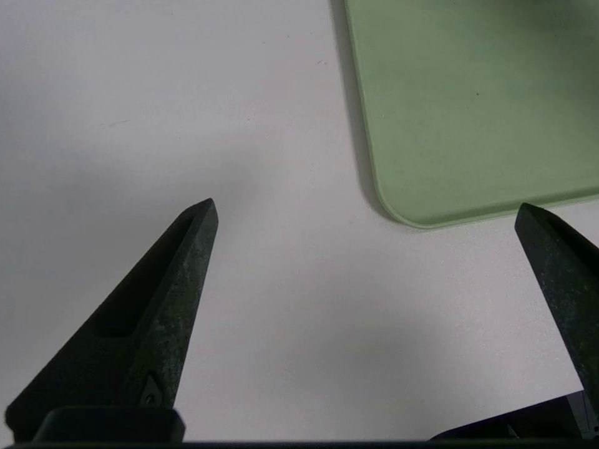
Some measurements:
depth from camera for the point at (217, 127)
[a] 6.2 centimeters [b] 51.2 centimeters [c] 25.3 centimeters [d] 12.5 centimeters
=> c
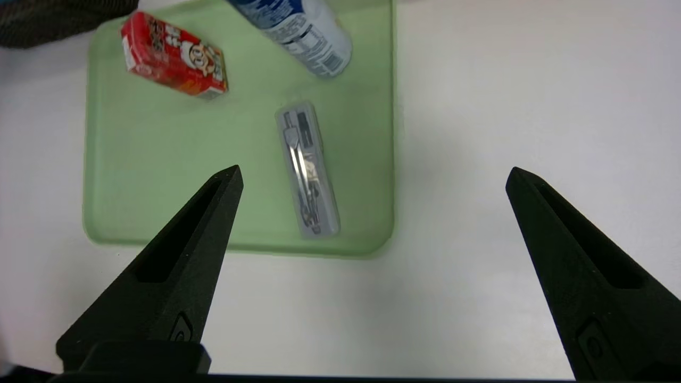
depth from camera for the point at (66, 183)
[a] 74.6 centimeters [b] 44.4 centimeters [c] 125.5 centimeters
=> b
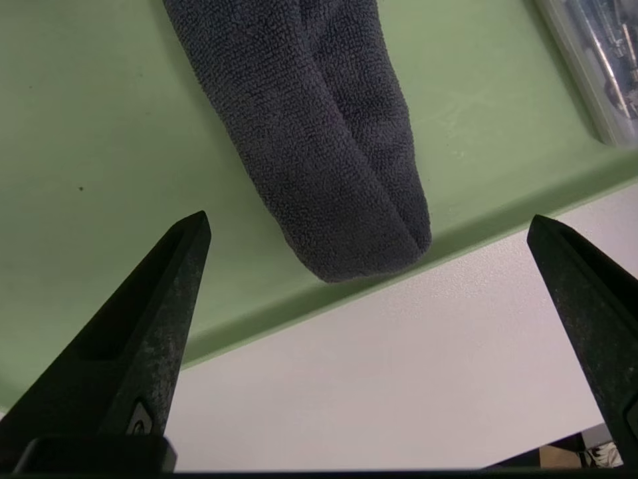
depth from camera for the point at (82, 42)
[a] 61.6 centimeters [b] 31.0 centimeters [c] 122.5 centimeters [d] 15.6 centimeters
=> d
